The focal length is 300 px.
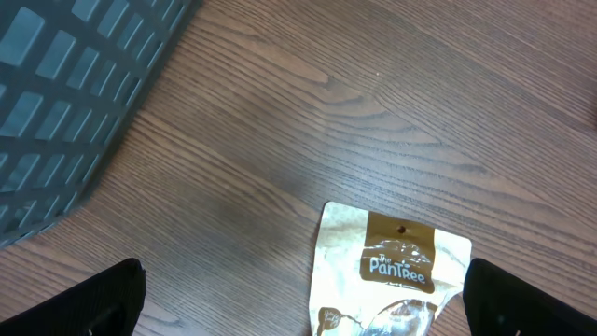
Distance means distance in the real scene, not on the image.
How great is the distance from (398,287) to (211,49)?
28.9 centimetres

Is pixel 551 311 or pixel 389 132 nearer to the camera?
pixel 551 311

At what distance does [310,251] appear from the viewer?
0.991 feet

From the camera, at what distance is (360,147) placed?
30.5 cm

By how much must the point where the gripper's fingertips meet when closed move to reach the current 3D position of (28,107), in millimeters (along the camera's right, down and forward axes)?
(-140, -65, 61)

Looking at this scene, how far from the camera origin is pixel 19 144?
16.3 centimetres

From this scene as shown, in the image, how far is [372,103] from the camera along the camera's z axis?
1.003 ft

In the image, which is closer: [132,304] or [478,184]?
[132,304]

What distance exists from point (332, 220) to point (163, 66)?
0.226 meters

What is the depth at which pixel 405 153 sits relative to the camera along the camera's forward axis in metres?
0.306

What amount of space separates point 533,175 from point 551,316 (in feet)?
1.030

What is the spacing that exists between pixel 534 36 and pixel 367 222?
0.855 ft

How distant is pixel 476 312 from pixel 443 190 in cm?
24.6

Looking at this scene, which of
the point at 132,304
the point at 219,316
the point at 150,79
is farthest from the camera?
the point at 219,316

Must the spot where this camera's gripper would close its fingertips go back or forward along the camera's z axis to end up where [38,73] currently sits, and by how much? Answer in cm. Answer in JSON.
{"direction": "forward", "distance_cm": 5.6}

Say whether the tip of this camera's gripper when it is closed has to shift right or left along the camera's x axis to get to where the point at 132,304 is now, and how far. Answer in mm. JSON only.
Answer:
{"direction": "left", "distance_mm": 48}

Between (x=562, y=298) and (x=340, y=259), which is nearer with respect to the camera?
(x=340, y=259)

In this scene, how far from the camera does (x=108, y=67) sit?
200mm

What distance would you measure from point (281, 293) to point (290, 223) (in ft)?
0.231

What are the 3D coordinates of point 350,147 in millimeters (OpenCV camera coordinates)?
(51, -22, 304)

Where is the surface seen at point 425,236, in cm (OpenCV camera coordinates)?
(12.4, 6.7, 29.8)

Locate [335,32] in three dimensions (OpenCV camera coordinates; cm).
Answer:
(3.6, -13.8, 30.5)

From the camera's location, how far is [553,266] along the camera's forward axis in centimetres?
31.0

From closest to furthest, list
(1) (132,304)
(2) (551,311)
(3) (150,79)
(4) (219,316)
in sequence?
(2) (551,311), (1) (132,304), (3) (150,79), (4) (219,316)

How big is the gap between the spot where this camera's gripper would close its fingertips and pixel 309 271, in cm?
21.8

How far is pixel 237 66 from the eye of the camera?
0.301 m

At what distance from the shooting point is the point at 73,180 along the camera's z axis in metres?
0.235
